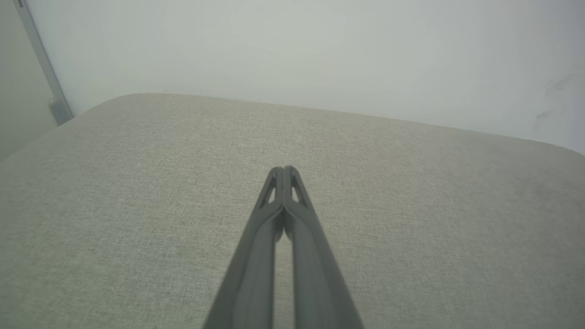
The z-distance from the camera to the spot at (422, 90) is 61.2 cm.
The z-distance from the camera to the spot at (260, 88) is 62.8 cm.
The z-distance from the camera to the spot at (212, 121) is 36.9 cm.
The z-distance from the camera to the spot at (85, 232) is 19.0 cm.
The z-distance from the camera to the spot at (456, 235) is 23.2 cm.
